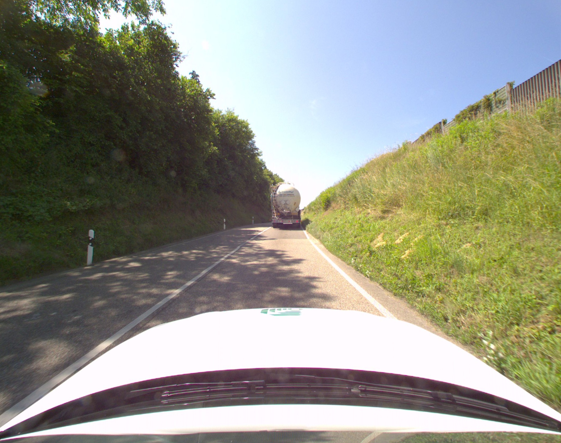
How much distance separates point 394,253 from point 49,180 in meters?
11.4

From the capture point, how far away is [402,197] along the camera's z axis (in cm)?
901

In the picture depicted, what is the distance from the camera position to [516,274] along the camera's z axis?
3782 millimetres

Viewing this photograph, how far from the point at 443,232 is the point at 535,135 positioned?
3248 millimetres

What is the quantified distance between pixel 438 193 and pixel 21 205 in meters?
11.7

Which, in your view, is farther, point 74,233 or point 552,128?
point 74,233

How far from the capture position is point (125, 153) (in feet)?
50.4

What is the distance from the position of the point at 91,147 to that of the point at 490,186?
49.4 feet

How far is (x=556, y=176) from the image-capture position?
170 inches

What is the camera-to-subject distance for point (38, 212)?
778cm

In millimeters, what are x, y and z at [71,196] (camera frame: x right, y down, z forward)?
(-7450, -879, 9178)

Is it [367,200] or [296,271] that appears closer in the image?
[296,271]

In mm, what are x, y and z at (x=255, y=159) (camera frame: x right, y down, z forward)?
(-3243, -7767, 32719)

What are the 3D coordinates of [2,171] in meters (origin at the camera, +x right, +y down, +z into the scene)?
(-8.40, -1.49, 7.73)

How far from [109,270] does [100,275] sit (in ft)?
1.94

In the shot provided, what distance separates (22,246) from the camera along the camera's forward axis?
6881mm

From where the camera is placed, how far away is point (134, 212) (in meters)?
12.8

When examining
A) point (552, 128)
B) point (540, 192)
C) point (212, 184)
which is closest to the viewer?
point (540, 192)

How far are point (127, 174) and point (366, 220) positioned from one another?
484 inches

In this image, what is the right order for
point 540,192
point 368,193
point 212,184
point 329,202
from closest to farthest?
point 540,192
point 368,193
point 329,202
point 212,184

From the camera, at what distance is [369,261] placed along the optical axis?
6914mm

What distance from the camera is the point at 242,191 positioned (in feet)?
143

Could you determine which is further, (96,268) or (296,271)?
(96,268)
